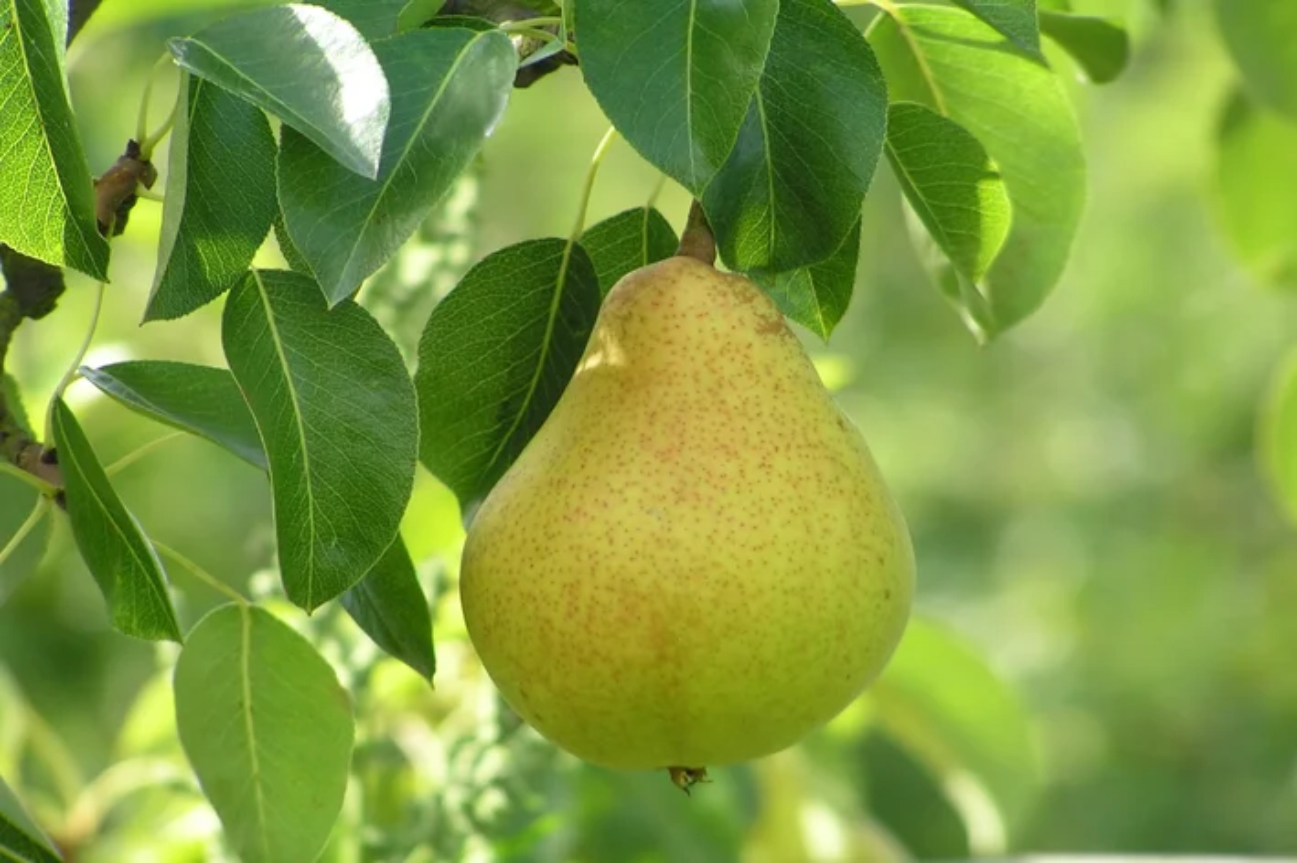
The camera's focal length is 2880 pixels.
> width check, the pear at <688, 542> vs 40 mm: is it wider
yes
